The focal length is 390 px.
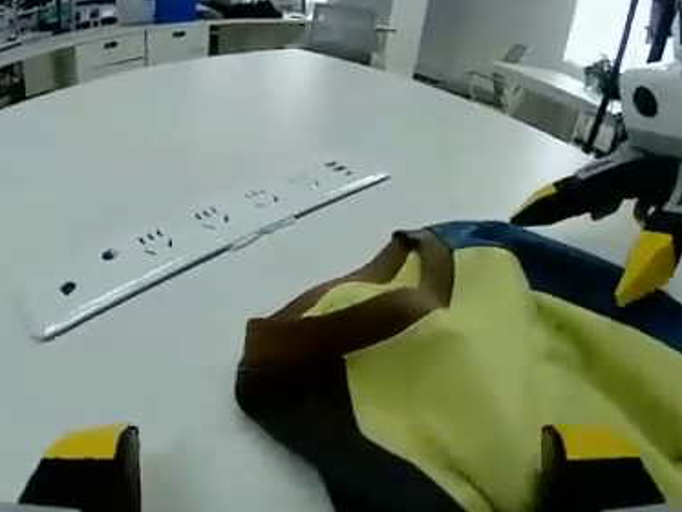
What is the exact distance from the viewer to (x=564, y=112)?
178.4 cm

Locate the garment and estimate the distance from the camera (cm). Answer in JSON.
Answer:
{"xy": [520, 405], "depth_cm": 13.6}

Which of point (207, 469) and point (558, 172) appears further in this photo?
point (558, 172)

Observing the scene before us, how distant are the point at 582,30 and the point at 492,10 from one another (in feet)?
3.62

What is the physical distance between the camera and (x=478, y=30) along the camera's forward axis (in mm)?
3891

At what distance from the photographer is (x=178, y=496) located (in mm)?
109

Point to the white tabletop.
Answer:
(8,187)

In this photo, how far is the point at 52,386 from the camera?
129 mm

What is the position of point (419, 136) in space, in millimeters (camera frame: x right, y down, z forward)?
(93, -142, 434)

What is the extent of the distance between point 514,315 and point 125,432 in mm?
177

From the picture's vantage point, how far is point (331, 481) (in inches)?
4.56

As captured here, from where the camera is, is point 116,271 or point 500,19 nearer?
point 116,271

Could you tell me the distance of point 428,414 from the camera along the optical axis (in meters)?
0.13

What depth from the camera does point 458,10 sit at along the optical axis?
3.91 m

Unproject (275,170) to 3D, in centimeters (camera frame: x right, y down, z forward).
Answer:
(-5.4, -7.0, 31.0)

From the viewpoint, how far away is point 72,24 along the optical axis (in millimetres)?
3390

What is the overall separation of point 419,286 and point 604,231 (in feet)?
0.85

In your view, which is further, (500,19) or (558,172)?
(500,19)

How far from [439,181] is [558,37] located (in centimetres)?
456.5
